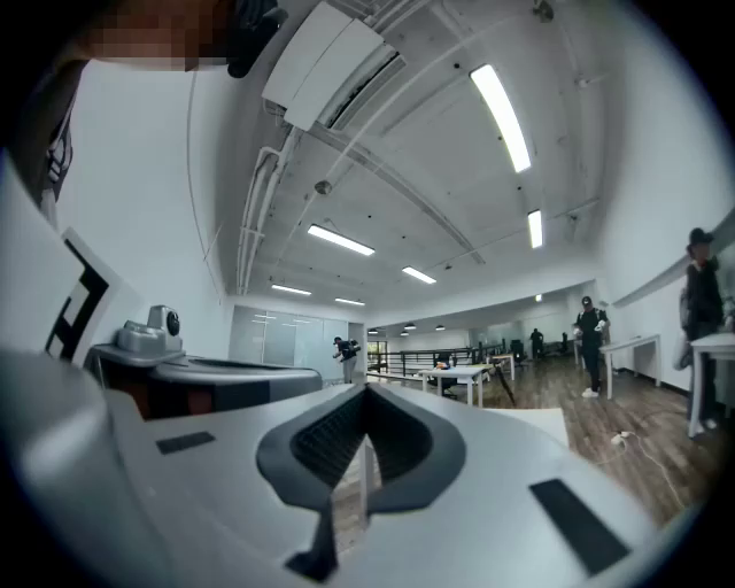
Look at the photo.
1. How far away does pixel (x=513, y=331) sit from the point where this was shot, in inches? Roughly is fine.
182 in.
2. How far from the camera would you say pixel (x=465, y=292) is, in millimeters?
Close to 4448 mm.
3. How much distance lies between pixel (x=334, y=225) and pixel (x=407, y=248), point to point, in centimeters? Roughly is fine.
Looks like 178 cm.
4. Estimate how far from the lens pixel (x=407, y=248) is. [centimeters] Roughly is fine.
Depth: 403 cm.
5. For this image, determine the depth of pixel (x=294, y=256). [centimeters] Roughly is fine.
Somewhere near 440 cm.
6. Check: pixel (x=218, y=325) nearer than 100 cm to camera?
No.
